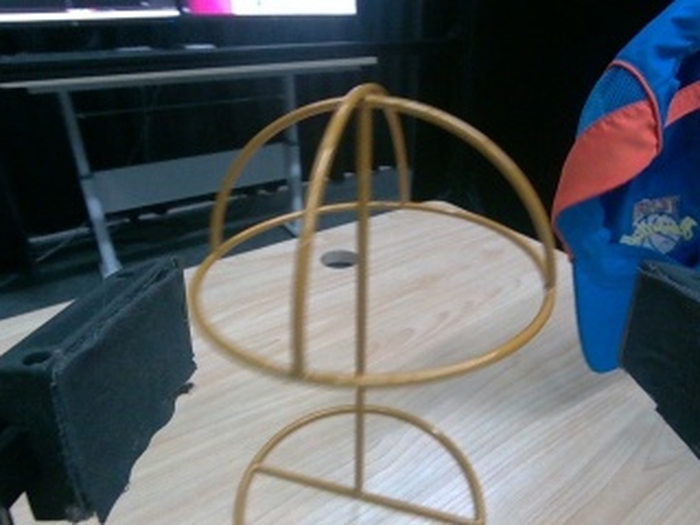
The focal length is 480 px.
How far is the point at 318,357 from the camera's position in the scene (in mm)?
441

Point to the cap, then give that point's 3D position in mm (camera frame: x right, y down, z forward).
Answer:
(696, 165), at (215, -60, 287)

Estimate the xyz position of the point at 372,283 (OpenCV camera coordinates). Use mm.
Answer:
(28, 24, 556)

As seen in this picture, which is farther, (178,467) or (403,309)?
(403,309)

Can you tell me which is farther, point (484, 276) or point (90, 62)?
point (90, 62)

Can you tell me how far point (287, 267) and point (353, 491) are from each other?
0.325m

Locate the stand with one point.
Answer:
(368, 285)

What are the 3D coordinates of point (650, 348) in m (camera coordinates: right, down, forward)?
(0.057, 0.016, 0.088)

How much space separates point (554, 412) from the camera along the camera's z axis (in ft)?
1.237

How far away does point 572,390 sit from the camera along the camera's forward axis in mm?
398

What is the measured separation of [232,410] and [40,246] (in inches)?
75.09

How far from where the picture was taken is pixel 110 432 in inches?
2.75

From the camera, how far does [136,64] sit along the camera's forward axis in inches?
40.73

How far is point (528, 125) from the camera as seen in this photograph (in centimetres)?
152.8

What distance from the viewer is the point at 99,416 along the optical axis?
6.7 centimetres

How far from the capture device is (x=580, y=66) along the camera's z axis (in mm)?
1344

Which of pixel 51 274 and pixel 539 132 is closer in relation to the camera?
pixel 539 132

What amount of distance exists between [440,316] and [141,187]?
5.010 feet

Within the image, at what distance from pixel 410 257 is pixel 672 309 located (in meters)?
0.533
